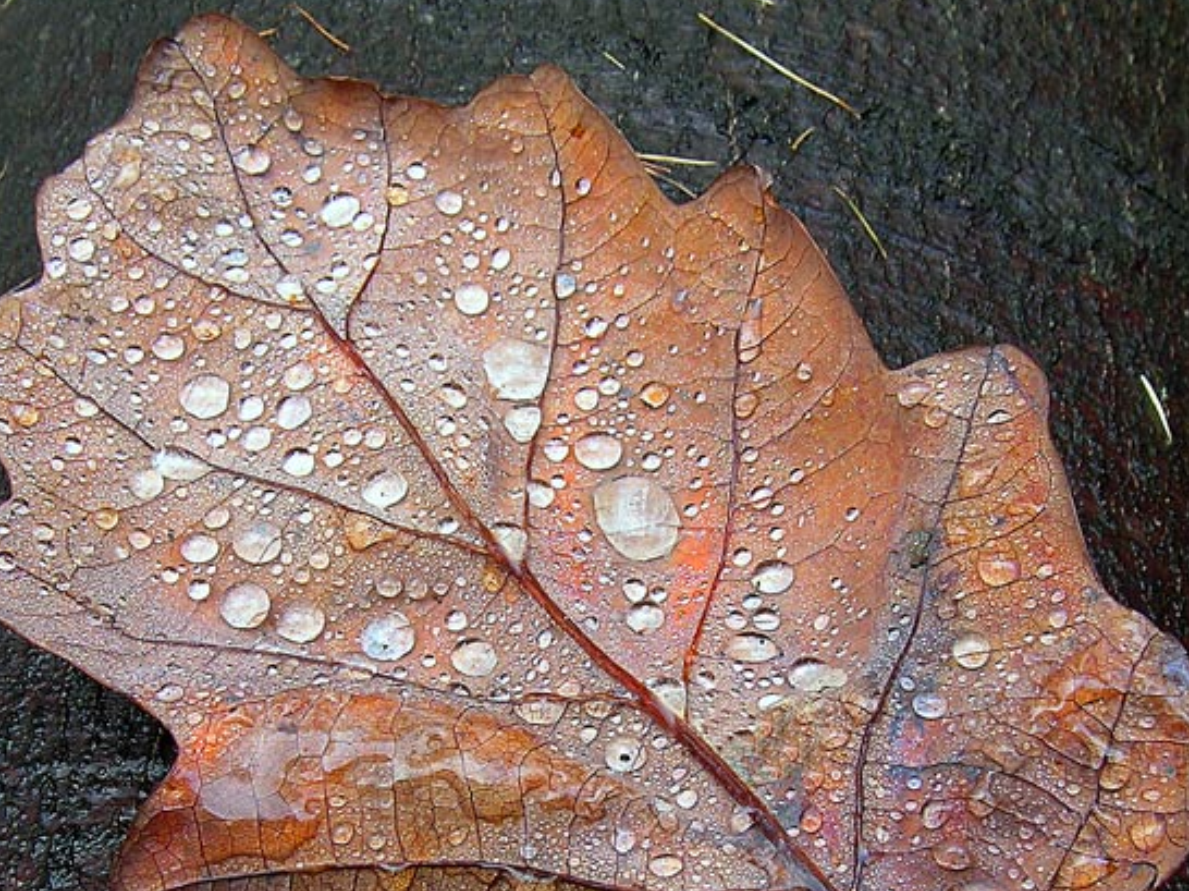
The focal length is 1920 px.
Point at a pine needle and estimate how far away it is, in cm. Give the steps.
Position in the image: (778, 66)
Edge pixels: (695, 14), (856, 116)
Size in the image = sqrt((856 - 695)^2 + (116 - 14)^2) = 191 px
Physical size: about 1.7 cm
Depth = focal length * physical size / size in the image = 1920 * 1.7 / 191 = 17.1 cm
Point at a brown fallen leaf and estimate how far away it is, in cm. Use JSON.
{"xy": [580, 650], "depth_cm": 11.9}
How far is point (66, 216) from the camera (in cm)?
12.5
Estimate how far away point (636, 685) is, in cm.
11.9
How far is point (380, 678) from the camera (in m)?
0.117
